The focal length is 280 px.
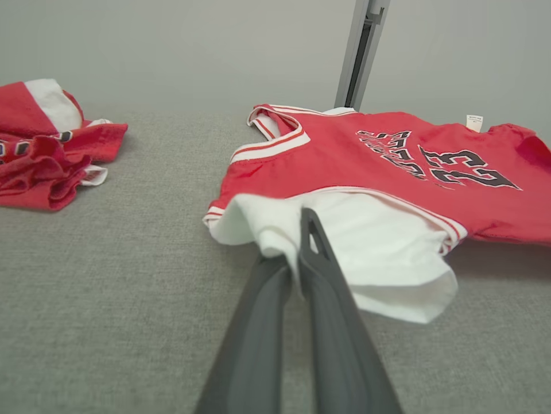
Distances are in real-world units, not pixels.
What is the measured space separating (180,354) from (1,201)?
186mm

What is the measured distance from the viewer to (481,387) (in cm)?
13.2

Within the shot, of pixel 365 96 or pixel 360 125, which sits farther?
pixel 365 96

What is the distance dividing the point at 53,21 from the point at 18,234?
666mm

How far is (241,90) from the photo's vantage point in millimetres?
712

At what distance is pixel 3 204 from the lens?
0.213 metres

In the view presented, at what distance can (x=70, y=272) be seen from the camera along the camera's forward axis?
0.174 m

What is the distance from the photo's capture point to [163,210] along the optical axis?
0.723 feet

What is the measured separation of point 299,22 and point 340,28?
0.094 meters

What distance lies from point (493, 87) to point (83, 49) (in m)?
1.037

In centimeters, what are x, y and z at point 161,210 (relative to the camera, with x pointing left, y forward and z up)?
(8.6, 22.0, -0.3)

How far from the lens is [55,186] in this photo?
22.0cm

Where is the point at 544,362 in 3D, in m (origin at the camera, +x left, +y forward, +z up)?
(-0.163, 0.141, -0.094)

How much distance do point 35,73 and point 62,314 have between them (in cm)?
78.4

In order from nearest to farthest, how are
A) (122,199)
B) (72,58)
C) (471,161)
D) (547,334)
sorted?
(547,334), (122,199), (471,161), (72,58)

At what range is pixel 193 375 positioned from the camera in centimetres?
13.4

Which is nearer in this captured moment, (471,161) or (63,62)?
(471,161)

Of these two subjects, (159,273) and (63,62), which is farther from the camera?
(63,62)

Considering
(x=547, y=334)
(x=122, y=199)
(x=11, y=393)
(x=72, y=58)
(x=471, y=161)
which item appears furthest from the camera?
(x=72, y=58)

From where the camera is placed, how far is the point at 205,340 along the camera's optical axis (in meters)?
0.147

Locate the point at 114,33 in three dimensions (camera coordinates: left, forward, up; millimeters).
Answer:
(351, 637, 379)

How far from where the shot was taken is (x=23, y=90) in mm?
240

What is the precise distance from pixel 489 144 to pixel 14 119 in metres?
0.518
